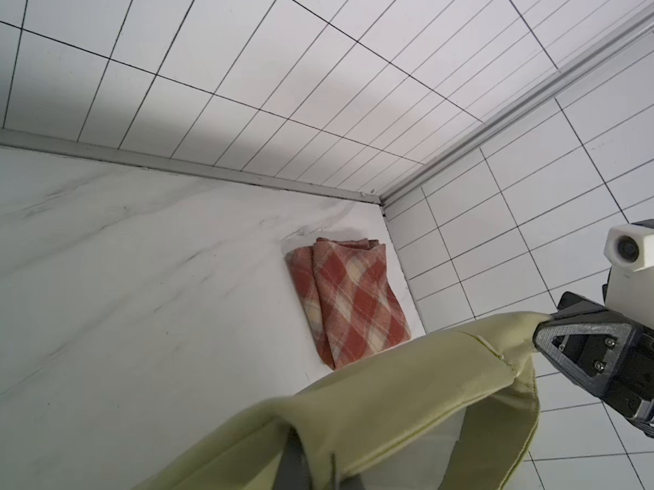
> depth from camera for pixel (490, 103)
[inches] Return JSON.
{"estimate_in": 30.8}
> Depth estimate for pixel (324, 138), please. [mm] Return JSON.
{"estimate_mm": 700}
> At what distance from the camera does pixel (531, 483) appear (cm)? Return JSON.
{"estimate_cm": 80.6}
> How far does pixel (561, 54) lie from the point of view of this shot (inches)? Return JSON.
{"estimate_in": 27.7}
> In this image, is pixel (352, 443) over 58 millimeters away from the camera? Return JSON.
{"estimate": true}
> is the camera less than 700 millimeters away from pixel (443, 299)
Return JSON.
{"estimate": false}
